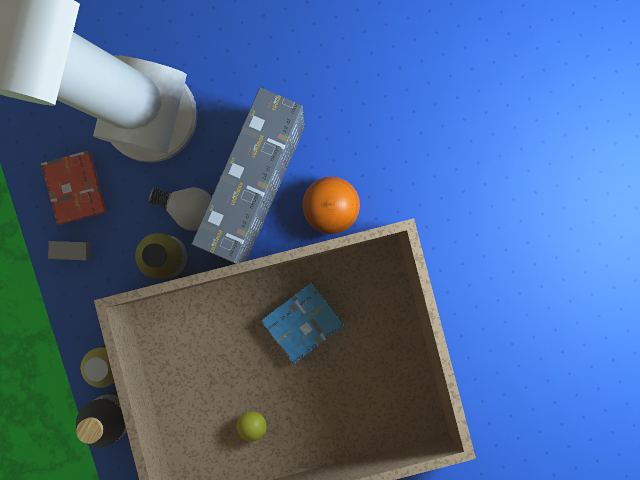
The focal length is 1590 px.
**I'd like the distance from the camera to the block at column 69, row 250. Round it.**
I'd estimate 2.1m.

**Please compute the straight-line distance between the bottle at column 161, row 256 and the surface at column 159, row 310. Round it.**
It comes to 0.2m.

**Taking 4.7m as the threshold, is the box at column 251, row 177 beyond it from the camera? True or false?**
false

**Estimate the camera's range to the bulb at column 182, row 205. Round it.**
Roughly 2.1m.

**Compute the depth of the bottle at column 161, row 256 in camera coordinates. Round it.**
I'd say 2.0m.

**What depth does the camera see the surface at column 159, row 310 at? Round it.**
Looks like 2.1m.

